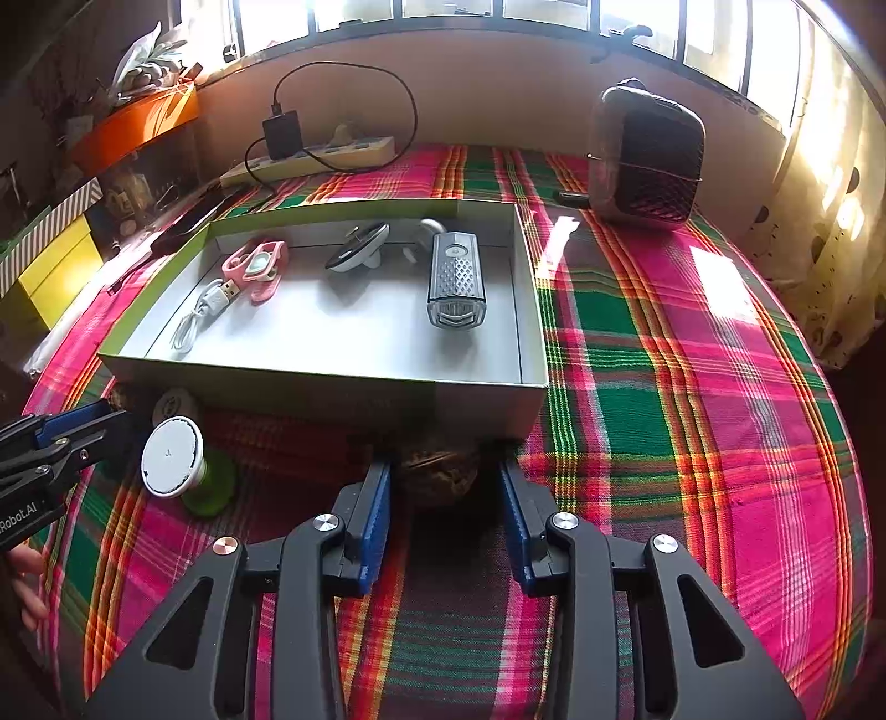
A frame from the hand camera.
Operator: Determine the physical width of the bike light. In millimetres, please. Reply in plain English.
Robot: Measured across, the bike light comes to 26 mm.
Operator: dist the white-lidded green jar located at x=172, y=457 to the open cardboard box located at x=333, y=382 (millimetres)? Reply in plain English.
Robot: Going straight from the white-lidded green jar to the open cardboard box covers 71 mm.
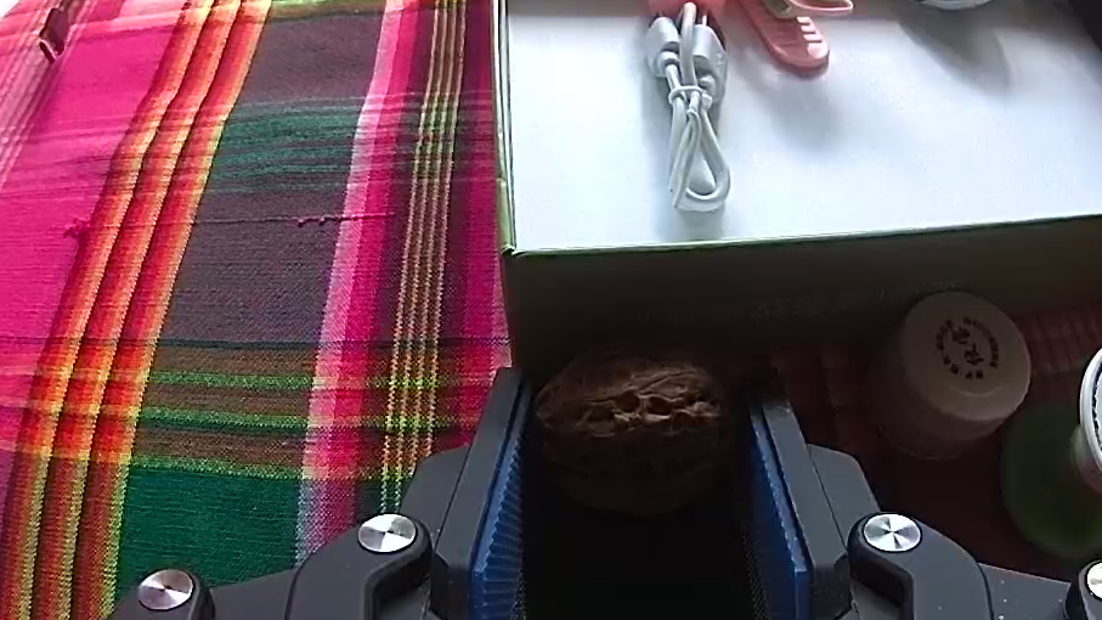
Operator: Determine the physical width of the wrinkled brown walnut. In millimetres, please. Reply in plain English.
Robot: Measured across, the wrinkled brown walnut comes to 28 mm.
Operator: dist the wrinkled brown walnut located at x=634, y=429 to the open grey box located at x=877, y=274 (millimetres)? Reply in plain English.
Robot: Going straight from the wrinkled brown walnut to the open grey box covers 48 mm.
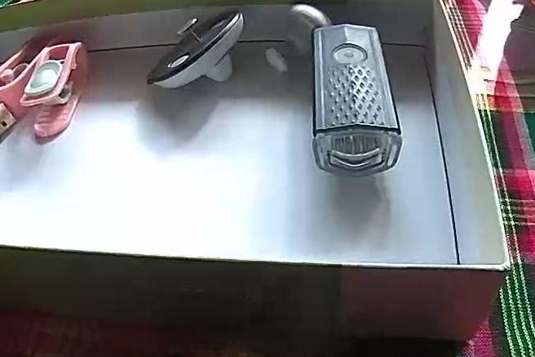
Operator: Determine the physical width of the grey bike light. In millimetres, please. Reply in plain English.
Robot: Measured across, the grey bike light comes to 26 mm.
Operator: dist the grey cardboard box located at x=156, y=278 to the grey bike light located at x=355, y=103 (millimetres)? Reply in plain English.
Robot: Going straight from the grey cardboard box to the grey bike light covers 83 mm.
